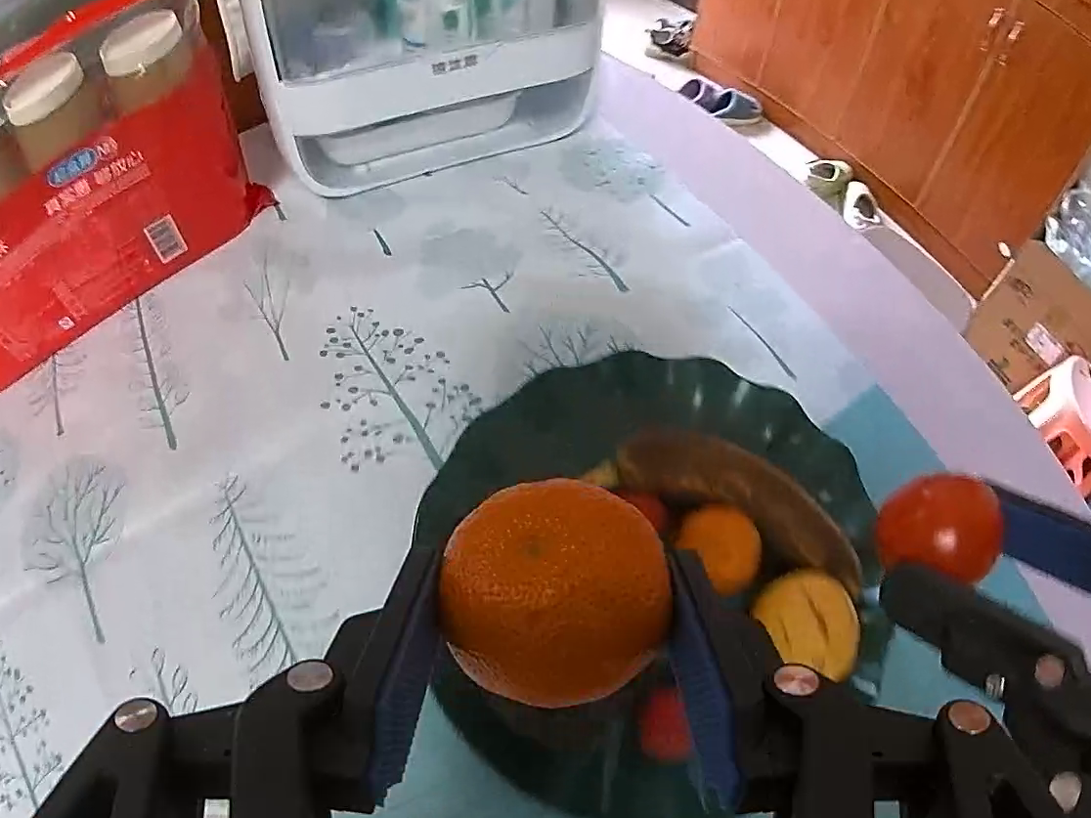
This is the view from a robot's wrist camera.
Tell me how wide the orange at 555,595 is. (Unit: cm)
I'd estimate 4.3 centimeters.

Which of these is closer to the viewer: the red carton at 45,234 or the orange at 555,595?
Going with the orange.

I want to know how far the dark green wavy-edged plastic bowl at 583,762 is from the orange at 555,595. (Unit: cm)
It comes to 17.5 centimeters.

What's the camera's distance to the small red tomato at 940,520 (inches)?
Looks like 4.6 inches.

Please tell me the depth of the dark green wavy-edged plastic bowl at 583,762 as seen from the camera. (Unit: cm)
It's 22.6 centimeters away.

